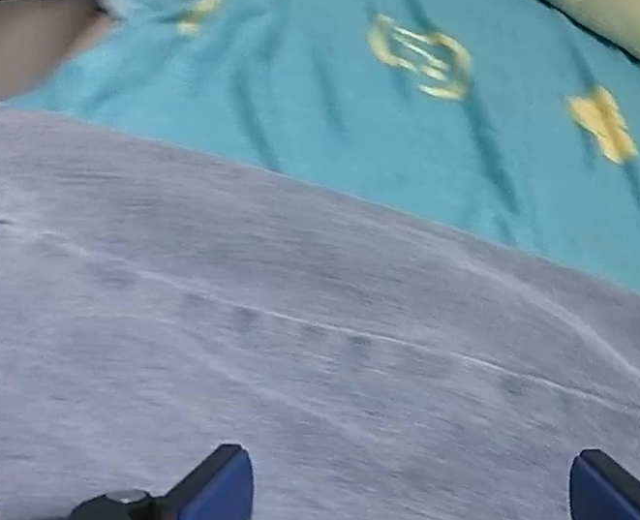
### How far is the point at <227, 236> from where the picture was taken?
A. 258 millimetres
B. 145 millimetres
A

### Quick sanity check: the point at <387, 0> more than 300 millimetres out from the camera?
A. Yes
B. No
A

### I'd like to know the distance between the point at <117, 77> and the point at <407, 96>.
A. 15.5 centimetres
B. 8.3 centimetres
A

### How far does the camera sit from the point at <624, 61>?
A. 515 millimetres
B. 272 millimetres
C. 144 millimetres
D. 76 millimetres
A

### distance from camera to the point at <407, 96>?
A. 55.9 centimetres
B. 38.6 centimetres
B

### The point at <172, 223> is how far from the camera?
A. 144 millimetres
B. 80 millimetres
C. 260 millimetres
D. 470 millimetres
C

